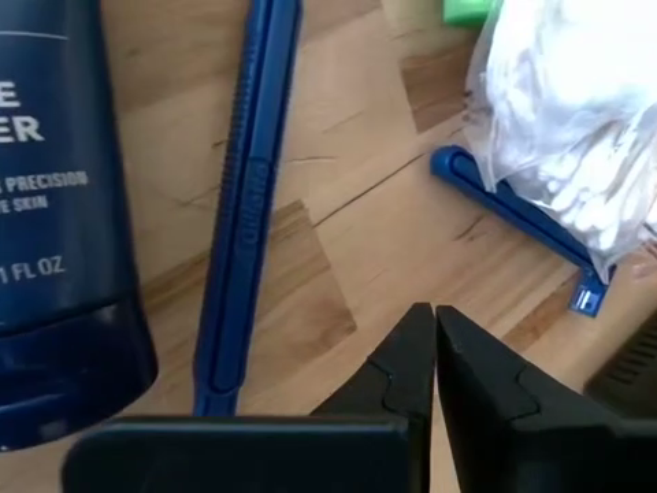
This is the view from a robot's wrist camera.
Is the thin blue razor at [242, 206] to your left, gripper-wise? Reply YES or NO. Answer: YES
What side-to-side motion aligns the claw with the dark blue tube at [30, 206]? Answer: 6.5 cm left
